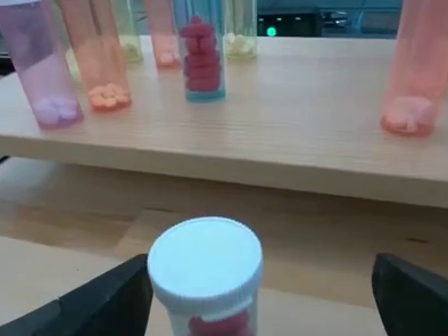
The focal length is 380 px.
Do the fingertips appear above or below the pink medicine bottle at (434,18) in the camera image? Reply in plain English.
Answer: In the camera image, the fingertips are below the pink medicine bottle at (434,18).
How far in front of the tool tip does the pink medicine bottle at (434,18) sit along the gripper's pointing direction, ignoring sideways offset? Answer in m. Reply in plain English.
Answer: The forward distance from the fingertips along the gripper's axis to the pink medicine bottle at (434,18) is 0.06 m.
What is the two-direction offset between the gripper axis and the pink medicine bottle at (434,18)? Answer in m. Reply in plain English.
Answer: The alignment correction needed for the pink medicine bottle at (434,18) in the gripper frame is 0.07 m right and 0.07 m up.
